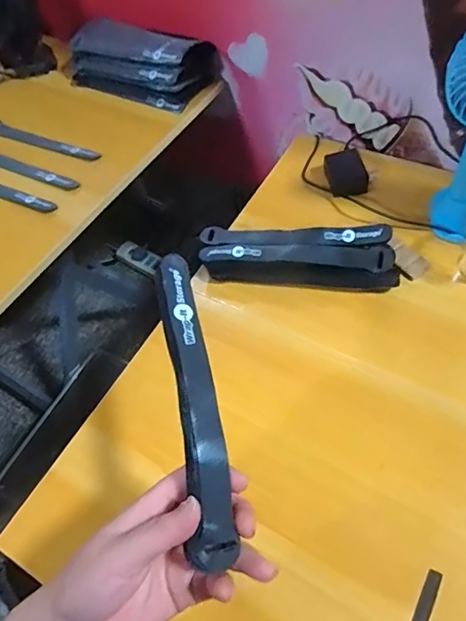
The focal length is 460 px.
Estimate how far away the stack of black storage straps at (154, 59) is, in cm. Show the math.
Opposite edges: (70, 42), (219, 76)
Actual size ≈ 23.3 cm
Size in the image = √((219 - 70)² + (76 - 42)²) = 153 px
Depth = focal length · actual size / size in the image = 460 · 23.3 / 153 = 70.1 cm
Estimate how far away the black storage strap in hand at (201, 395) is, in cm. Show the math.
Opposite edges: (180, 256), (215, 574)
Actual size ≈ 20.3 cm
Size in the image = √((215 - 180)² + (574 - 256)²) = 320 px
Depth = focal length · actual size / size in the image = 460 · 20.3 / 320 = 29.2 cm
